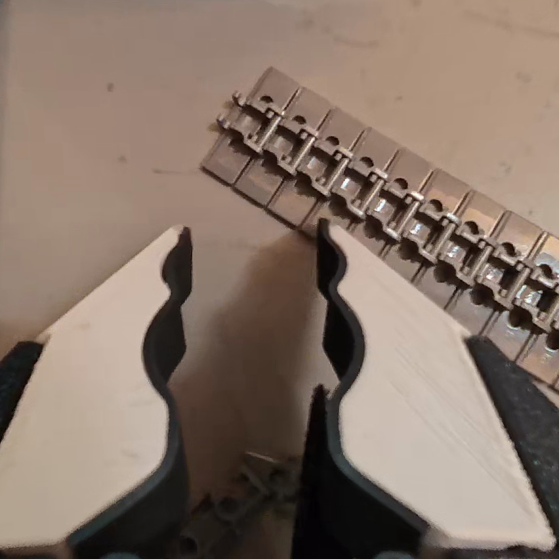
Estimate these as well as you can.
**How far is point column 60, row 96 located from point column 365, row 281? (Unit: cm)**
That's roughly 12.3 cm.

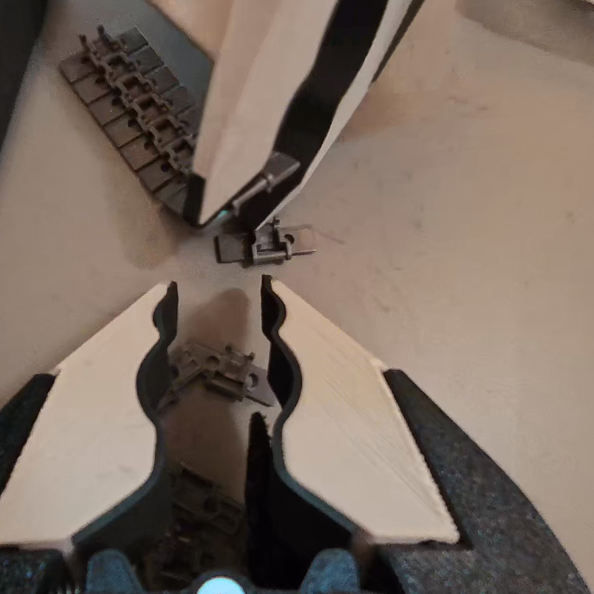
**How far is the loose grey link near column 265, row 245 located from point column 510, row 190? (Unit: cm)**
That's roughly 10.8 cm.

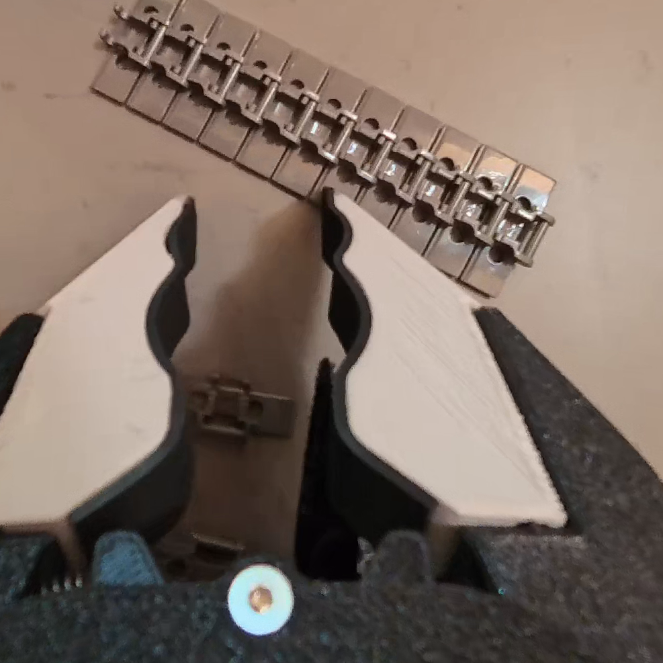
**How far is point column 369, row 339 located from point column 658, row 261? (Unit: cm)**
That's roughly 11.8 cm.

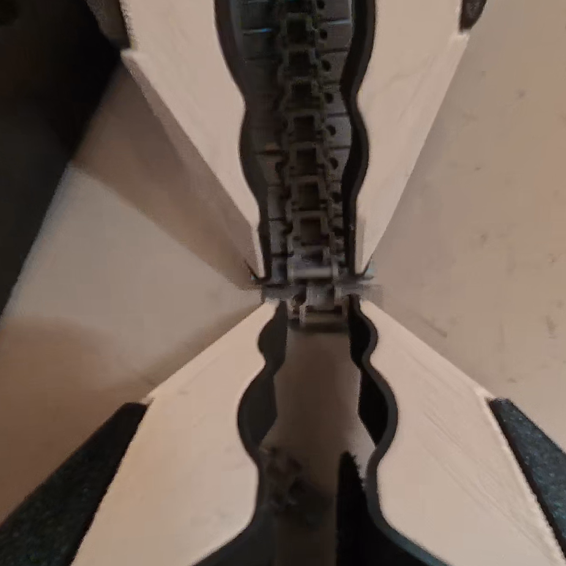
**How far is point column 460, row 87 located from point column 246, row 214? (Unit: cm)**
That's roughly 9.8 cm.

